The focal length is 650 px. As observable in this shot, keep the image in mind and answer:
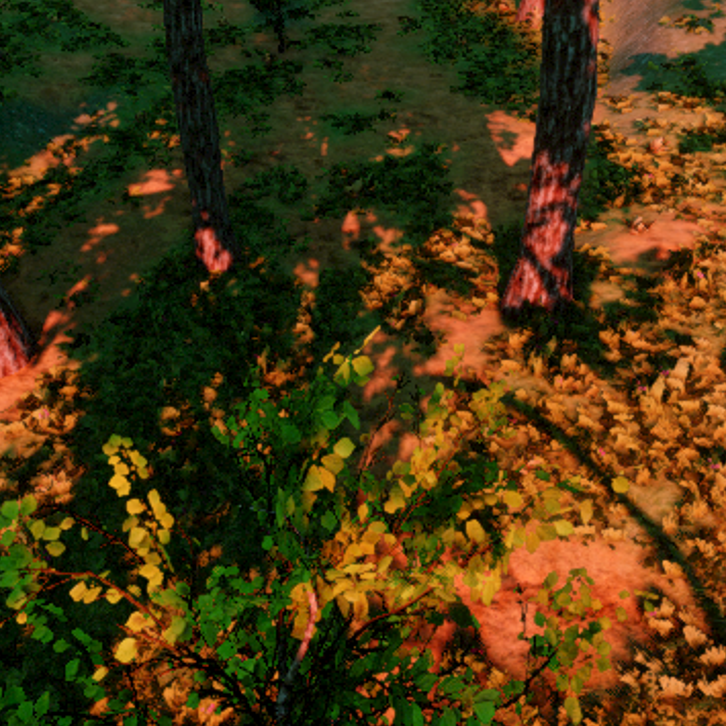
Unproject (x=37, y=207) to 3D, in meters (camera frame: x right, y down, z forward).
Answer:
(-6.65, -3.23, 13.17)

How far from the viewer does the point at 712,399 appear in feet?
29.2

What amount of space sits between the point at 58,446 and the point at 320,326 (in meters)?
4.25

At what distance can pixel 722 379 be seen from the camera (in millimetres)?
9139

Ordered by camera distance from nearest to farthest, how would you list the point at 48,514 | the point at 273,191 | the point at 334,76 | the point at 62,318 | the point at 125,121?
the point at 48,514
the point at 62,318
the point at 273,191
the point at 125,121
the point at 334,76

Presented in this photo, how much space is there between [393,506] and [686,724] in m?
5.17

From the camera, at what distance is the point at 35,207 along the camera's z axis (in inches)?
520

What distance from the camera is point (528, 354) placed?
33.0 ft

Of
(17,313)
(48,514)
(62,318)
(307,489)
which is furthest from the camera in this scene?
(62,318)

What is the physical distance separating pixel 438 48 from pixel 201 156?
1201cm

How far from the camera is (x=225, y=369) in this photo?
34.1 ft

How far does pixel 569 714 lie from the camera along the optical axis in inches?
143

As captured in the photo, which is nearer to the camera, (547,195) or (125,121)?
(547,195)

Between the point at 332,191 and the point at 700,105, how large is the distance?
870cm

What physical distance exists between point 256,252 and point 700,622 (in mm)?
9132

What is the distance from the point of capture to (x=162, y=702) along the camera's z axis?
713 cm

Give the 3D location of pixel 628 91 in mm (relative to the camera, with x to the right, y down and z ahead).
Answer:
(6743, -6951, 15926)

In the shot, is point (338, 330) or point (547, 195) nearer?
point (547, 195)

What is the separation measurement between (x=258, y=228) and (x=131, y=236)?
8.14 feet

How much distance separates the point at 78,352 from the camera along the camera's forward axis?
1064 cm

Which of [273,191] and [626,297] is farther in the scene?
[273,191]

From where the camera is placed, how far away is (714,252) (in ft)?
36.1

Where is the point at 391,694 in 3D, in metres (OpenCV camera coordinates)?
(0.12, 1.38, 2.93)
